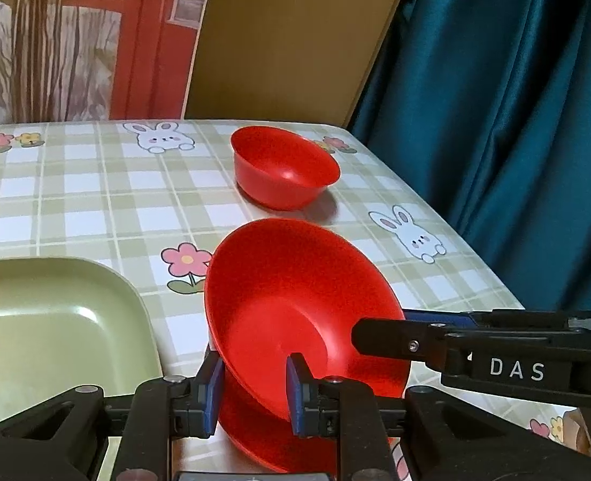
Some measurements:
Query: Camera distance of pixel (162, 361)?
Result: It's 0.223 meters away.
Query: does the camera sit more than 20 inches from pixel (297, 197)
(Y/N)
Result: N
